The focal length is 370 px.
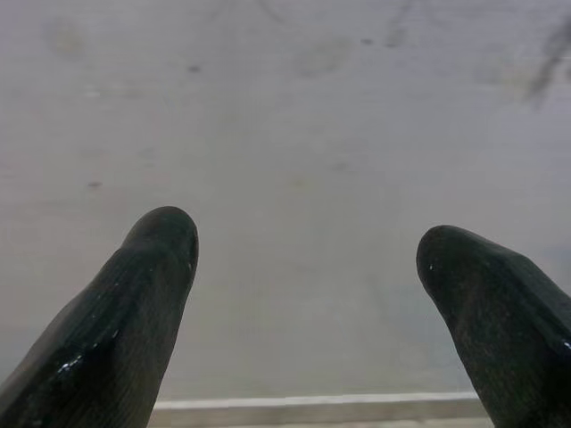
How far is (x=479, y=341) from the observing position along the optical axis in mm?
76

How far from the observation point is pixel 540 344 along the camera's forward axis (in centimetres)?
6.1

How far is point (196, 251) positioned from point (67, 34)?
51.0 cm

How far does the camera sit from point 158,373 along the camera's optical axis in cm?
7.8

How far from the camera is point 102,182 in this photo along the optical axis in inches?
22.18

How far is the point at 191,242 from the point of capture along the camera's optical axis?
3.86 inches

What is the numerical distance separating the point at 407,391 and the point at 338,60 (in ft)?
2.514

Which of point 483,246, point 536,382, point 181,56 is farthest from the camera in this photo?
point 181,56

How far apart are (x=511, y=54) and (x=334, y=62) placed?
0.255m

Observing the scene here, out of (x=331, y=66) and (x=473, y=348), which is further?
(x=331, y=66)

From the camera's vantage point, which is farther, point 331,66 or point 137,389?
point 331,66

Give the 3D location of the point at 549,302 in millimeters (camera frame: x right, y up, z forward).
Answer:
(45, -15, 63)

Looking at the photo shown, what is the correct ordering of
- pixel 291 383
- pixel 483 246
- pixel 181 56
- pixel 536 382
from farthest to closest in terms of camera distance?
1. pixel 291 383
2. pixel 181 56
3. pixel 483 246
4. pixel 536 382

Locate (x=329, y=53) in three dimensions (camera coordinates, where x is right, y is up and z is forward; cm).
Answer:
(5.5, 22.2, 49.8)

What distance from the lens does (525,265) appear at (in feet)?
0.240

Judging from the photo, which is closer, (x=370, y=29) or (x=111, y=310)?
(x=111, y=310)

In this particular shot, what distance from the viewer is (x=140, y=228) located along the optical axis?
91 millimetres

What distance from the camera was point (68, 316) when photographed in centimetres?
6.0

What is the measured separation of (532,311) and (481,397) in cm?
2.6

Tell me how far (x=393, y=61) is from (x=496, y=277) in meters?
0.503

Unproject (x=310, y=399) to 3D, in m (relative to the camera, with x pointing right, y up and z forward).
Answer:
(0.051, -0.436, 0.857)

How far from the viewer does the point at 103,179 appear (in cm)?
56.2
